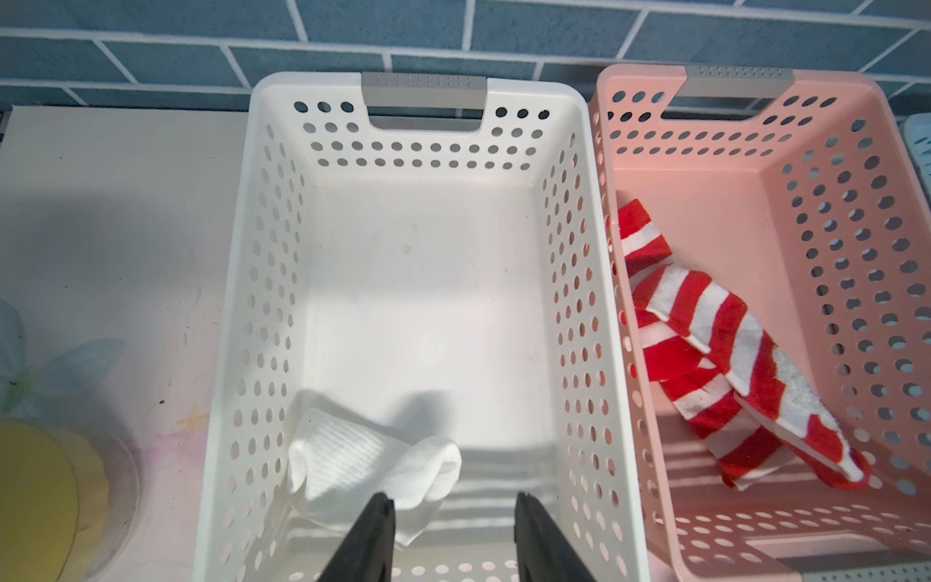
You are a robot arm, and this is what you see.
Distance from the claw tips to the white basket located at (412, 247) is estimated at 20.3 centimetres.
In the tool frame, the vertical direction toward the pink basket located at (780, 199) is up.
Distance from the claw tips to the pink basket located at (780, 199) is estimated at 38.0 centimetres.
